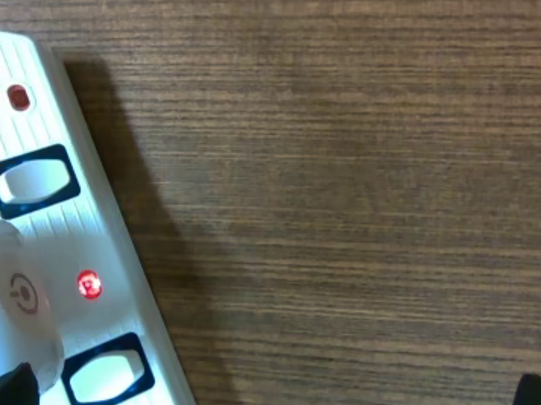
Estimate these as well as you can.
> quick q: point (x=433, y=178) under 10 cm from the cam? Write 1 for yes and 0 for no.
0
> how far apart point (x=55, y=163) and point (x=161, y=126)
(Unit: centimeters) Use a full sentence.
Between point (x=55, y=163) and point (x=161, y=126), the distance is 3.3 cm.
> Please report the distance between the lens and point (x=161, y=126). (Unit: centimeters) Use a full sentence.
The z-distance from the camera to point (x=161, y=126) is 14.8 cm.
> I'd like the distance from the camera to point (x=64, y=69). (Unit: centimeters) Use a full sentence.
Seen from the camera, point (x=64, y=69) lies at a depth of 15.2 cm.
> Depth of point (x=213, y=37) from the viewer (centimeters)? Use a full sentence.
The camera is separated from point (x=213, y=37) by 14.9 cm.
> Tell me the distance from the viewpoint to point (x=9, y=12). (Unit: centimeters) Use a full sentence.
The estimated depth of point (x=9, y=12) from the camera is 15.5 cm.
